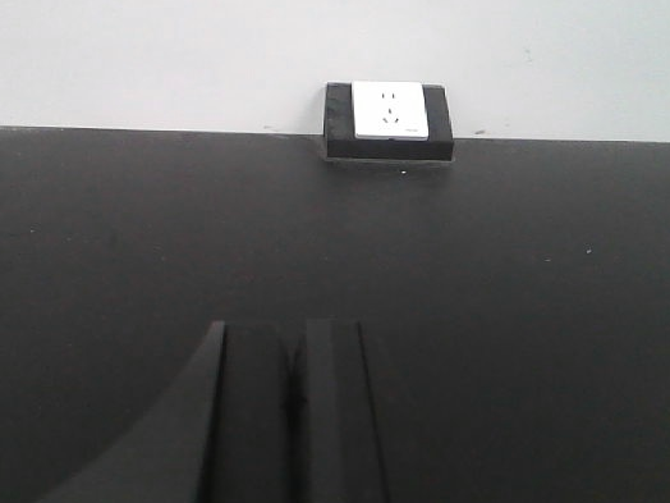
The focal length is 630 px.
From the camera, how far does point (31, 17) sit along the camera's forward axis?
720mm

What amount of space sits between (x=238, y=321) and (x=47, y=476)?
0.157m

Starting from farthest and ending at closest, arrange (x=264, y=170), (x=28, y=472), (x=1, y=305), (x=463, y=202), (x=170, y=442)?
(x=264, y=170) → (x=463, y=202) → (x=1, y=305) → (x=28, y=472) → (x=170, y=442)

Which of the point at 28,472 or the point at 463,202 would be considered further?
the point at 463,202

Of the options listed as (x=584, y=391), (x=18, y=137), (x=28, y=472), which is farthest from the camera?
(x=18, y=137)

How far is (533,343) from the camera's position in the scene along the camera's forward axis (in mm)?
440

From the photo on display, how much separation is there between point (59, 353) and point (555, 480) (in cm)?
29.2

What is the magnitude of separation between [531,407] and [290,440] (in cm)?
32.4

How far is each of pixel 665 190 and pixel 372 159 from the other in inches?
12.25

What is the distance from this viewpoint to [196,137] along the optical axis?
2.550ft

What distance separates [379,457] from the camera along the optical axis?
0.085 m

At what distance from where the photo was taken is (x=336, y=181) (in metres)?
0.675

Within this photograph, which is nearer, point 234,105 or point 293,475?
point 293,475

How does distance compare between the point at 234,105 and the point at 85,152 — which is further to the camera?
the point at 234,105

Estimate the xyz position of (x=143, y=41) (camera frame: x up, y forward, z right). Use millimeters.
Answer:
(254, 741, -231)

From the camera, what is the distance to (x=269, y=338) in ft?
0.367

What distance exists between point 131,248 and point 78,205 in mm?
108

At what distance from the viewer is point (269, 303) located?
46.0 centimetres

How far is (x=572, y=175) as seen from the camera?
72.4 centimetres

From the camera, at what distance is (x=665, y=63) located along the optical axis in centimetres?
79.7

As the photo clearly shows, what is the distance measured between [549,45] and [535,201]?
241 mm

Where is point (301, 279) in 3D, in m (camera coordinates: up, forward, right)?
(-0.022, 0.492, -0.026)

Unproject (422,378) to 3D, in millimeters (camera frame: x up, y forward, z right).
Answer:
(-77, 401, 53)
